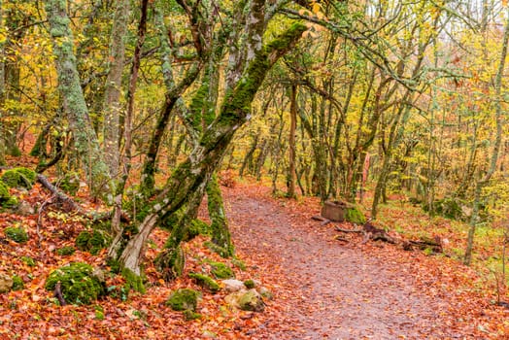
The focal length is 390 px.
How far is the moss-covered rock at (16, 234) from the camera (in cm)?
598.8
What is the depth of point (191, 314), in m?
6.21
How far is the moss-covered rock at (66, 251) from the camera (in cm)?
636.3
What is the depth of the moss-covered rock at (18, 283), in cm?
492.6
